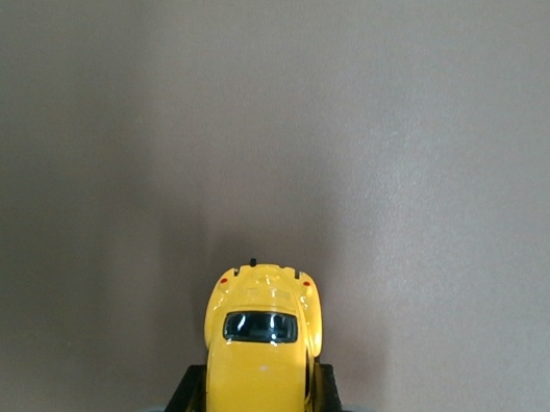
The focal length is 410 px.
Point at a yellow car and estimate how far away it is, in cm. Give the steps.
Position in the image: (264, 328)
Opposite edges: (207, 369), (312, 372)
Size in pixels = √((312 − 207)² + (372 − 369)²) = 105 px
Real size ≈ 3.7 cm
Distance = focal length × real size / size in pixels = 410 × 3.7 / 105 = 14.4 cm
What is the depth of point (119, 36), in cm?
17.3
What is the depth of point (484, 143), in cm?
16.4
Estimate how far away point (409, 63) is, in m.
0.165
